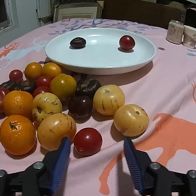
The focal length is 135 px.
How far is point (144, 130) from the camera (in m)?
0.142
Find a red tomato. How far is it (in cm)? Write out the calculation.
Position in the image: (87, 141)
Endpoints: (86, 127), (89, 156)
Apparent size = √((89 - 86)² + (156 - 127)²) = 29 px
Physical size ≈ 2.9 cm
Distance = focal length × physical size / apparent size = 135 × 2.9 / 29 = 13.5 cm
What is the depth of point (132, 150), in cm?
9.5
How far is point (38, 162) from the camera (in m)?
0.078
